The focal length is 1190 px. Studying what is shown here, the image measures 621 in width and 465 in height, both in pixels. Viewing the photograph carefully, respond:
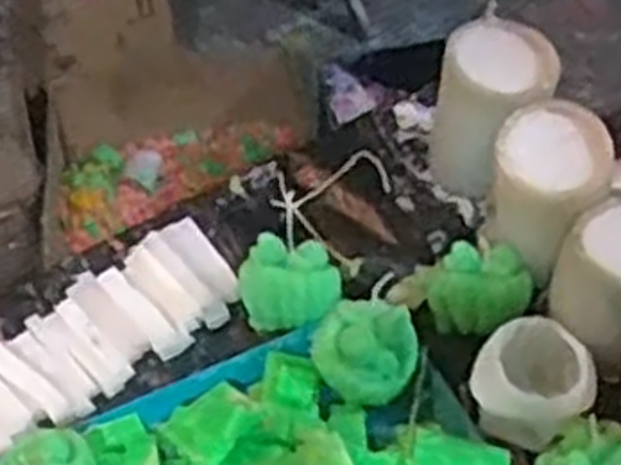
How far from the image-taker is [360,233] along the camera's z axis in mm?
917

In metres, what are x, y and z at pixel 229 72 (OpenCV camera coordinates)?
(-0.116, -0.229, 1.704)

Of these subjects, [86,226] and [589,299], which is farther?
[86,226]

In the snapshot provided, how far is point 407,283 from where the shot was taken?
0.86 meters

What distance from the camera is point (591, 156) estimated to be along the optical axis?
834 mm

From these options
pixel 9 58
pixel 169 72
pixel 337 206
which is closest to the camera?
pixel 337 206

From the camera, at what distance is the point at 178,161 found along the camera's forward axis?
67.36 inches

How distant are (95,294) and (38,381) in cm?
8.1

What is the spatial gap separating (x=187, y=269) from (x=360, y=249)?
0.14 meters

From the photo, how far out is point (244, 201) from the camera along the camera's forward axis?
0.94 metres

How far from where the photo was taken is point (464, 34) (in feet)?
2.89

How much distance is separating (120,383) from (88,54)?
0.88 m

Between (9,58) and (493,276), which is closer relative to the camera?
(493,276)

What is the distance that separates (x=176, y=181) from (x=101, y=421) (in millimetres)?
915

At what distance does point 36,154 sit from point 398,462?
903 millimetres

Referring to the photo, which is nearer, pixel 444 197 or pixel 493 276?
pixel 493 276

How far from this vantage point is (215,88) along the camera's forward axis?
5.589ft

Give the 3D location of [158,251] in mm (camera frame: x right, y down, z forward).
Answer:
(-114, 14, 882)

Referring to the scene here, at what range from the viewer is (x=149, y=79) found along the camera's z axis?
5.465 ft

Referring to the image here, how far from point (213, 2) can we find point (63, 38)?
1.870ft

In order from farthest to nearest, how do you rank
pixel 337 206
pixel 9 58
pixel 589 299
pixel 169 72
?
1. pixel 169 72
2. pixel 9 58
3. pixel 337 206
4. pixel 589 299

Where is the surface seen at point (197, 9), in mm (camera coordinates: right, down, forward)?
(-203, -400, 2138)

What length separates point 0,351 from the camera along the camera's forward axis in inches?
32.84
